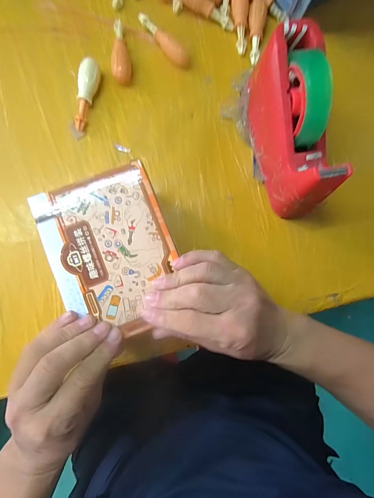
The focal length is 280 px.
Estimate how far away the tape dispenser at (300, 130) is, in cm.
33.6
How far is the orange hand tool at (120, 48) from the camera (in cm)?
38.4
